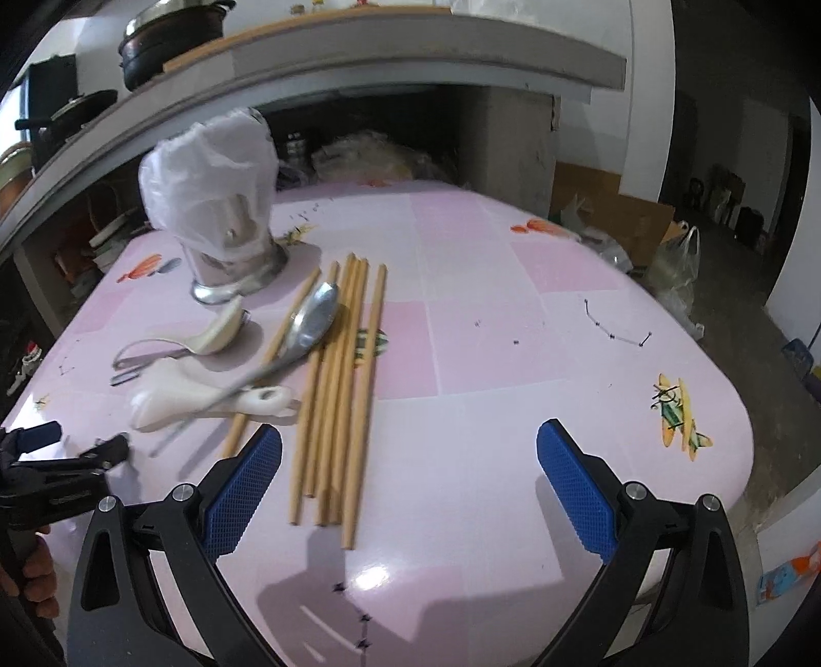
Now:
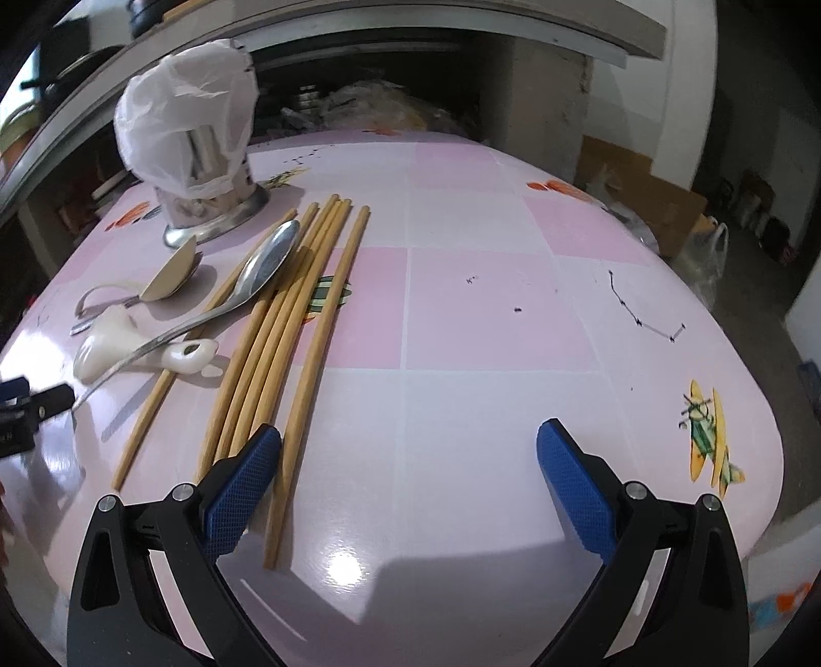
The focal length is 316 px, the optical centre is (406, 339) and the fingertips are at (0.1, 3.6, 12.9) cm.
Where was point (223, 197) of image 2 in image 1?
[255, 259]
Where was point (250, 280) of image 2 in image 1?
[302, 335]
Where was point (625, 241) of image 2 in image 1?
[597, 269]
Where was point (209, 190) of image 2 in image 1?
[244, 253]
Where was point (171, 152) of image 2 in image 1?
[205, 217]
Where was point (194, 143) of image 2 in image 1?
[225, 208]
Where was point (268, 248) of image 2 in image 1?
[311, 306]
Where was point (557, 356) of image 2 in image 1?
[550, 371]
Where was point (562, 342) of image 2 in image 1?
[553, 361]
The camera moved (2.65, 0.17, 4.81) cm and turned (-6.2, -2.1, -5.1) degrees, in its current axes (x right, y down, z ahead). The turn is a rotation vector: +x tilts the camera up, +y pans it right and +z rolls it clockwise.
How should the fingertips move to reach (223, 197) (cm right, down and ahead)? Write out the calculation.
Match in image 1: (255, 259)
Lens distortion: too large to triangulate
Estimated depth ≈ 21.5 cm
Right of the camera ≈ -15.5 cm
Down from the camera ≈ -12.0 cm
From the fingertips = (right, down, depth) - fingertips = (-15.5, -12.0, 21.5) - (0.1, 3.6, 12.9) = (-15.6, -15.6, 8.6) cm
Is that point where the fingertips would close? no
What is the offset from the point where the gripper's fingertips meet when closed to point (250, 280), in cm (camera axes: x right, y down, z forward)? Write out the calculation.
Match in image 1: (302, 335)
Lens distortion: too large to triangulate
Estimated depth ≈ 16.0 cm
Right of the camera ≈ -8.8 cm
Down from the camera ≈ -3.3 cm
From the fingertips = (right, down, depth) - fingertips = (-8.8, -3.3, 16.0) - (0.1, 3.6, 12.9) = (-8.9, -6.9, 3.1) cm
Is that point where the fingertips would close? no
